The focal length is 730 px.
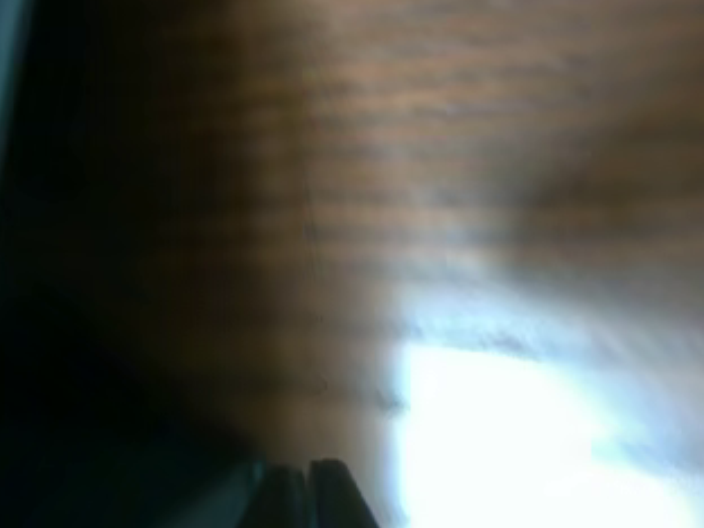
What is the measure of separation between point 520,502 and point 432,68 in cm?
7.4

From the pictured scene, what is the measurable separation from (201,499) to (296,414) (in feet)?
0.102

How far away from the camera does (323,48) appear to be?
0.123 m

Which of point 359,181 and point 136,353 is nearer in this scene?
point 359,181

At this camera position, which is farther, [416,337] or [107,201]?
[107,201]

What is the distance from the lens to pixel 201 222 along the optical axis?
145mm

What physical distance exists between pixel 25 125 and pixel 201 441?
0.082 m

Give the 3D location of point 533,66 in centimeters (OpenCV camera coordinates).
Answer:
(2.6, -2.9, 10.9)

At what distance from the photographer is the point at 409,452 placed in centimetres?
13.6

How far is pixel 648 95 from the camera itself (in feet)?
0.339

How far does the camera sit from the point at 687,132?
102mm

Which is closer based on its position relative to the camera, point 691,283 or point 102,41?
point 691,283

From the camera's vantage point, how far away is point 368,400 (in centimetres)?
13.7

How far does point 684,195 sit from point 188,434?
11.1 cm

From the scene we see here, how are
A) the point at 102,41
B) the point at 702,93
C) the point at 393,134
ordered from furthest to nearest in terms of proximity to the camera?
1. the point at 102,41
2. the point at 393,134
3. the point at 702,93

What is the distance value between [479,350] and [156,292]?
71mm

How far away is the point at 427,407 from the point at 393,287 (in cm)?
2.2

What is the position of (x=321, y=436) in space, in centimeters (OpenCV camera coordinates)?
(-0.6, 3.4, 14.5)

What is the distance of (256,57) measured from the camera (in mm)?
130

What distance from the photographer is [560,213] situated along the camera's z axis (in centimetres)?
11.3

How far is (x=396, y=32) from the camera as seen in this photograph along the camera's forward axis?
0.117 m

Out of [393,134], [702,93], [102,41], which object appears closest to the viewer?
[702,93]

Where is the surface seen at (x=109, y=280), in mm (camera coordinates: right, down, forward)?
(-55, 4, 162)
